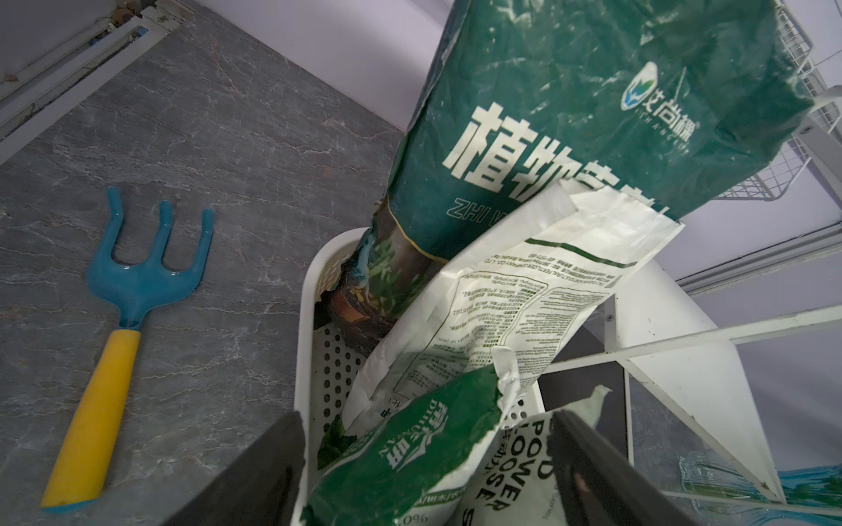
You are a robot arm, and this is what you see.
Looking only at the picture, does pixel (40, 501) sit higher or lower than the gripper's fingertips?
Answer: lower
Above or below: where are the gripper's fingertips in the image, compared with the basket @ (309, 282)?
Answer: below
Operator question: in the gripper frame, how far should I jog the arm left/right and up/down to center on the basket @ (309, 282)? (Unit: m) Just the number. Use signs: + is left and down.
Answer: 0.091, 0.034
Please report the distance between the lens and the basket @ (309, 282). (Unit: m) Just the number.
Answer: 0.236
